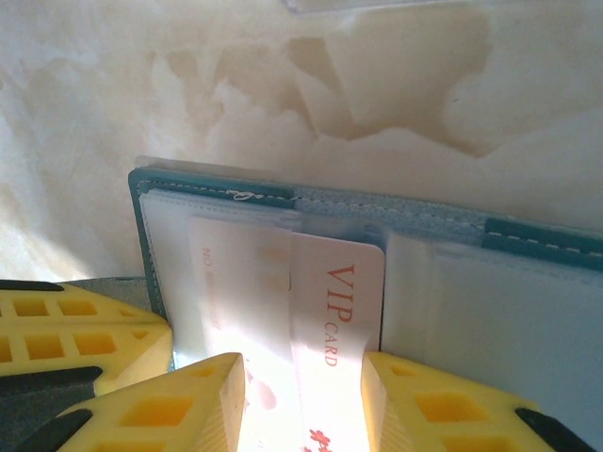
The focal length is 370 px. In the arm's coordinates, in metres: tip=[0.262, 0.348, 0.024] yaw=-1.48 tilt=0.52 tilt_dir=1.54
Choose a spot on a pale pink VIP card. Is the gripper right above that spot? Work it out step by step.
Pale pink VIP card: at (335, 300)
Spot straight below the gripper: (314, 357)
Error right in the picture ~ 0.006 m
Error up in the picture ~ 0.019 m
Picture right, in the arm's axes = (cos(yaw), sin(yaw)) = (cos(-1.48), sin(-1.48)) = (0.091, -0.996)
Picture up, in the arm's axes = (-sin(yaw), cos(yaw)) = (0.996, 0.091)
Move = error right * picture right + error up * picture up = 0.006 * (0.091, -0.996) + 0.019 * (0.996, 0.091) = (0.019, -0.004) m
New position = tip + move = (0.262, 0.348) + (0.019, -0.004) = (0.281, 0.344) m
Length of the move = sqrt(0.019**2 + (-0.004)**2) = 0.019 m
Lined up (within 0.02 m)? 0.019 < 0.02, so yes
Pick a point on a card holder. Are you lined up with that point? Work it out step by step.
Card holder: at (493, 297)
Spot straight below the gripper: (314, 357)
Error right in the picture ~ 0.039 m
Error up in the picture ~ 0.027 m
Picture right, in the arm's axes = (cos(yaw), sin(yaw)) = (cos(-1.48), sin(-1.48)) = (0.091, -0.996)
Picture up, in the arm's axes = (-sin(yaw), cos(yaw)) = (0.996, 0.091)
Move = error right * picture right + error up * picture up = 0.039 * (0.091, -0.996) + 0.027 * (0.996, 0.091) = (0.030, -0.036) m
New position = tip + move = (0.262, 0.348) + (0.030, -0.036) = (0.292, 0.312) m
Length of the move = sqrt(0.030**2 + (-0.036)**2) = 0.047 m
Lined up (within 0.02 m)? 0.047 >= 0.02, so no
